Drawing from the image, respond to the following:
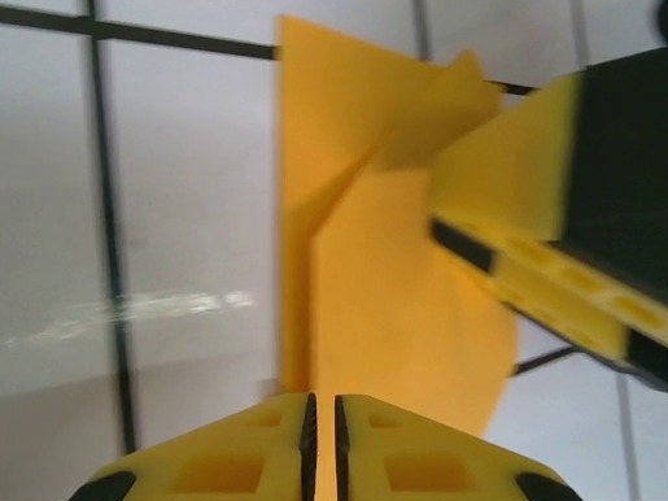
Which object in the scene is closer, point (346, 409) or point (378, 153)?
point (346, 409)

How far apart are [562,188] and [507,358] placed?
0.316 ft

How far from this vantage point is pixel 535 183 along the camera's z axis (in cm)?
10.0

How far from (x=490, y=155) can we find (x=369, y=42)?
0.06 meters

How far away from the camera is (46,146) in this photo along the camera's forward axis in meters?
0.10

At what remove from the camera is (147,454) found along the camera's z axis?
70 millimetres

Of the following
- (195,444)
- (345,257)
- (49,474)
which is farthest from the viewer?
(345,257)

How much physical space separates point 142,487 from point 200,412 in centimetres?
5.2

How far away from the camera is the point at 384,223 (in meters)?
0.15

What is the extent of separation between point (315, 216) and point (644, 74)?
77 mm

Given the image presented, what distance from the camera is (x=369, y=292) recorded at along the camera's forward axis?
0.463ft

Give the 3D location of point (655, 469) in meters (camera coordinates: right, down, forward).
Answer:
(0.144, 0.098, 0.236)

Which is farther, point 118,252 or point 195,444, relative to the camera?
point 118,252

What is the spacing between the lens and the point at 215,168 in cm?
11.8

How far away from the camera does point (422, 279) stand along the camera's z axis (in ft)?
0.51

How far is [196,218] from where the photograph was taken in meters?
0.12

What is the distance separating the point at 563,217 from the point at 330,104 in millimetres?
71

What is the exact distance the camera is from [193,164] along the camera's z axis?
0.12 metres

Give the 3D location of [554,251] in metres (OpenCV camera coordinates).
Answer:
(0.042, 0.000, 0.099)

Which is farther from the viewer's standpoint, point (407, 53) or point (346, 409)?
point (407, 53)

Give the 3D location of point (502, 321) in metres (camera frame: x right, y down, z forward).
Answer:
(0.057, 0.024, 0.177)

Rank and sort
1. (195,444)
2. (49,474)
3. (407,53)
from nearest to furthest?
(195,444)
(49,474)
(407,53)

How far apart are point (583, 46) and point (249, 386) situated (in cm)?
20.3
